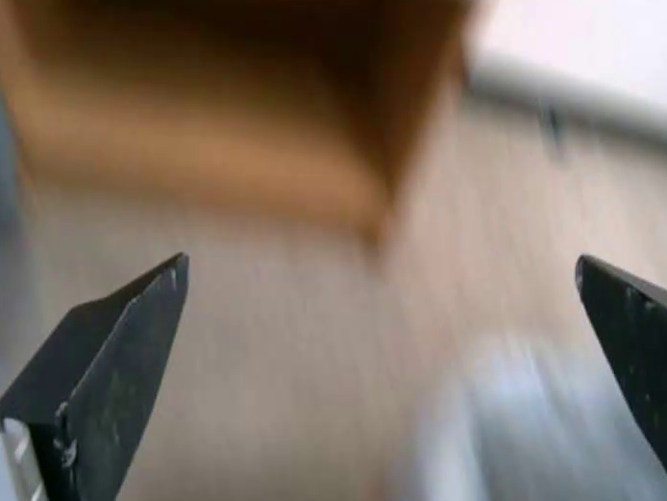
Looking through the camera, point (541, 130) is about 83.5 cm away.
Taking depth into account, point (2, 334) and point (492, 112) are 72.8 cm apart.
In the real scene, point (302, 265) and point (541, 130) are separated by 54.3 cm, point to point.
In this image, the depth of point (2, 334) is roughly 38.4 cm.
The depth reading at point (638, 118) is 96.0 cm.
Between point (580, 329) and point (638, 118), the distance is 53.3 cm.
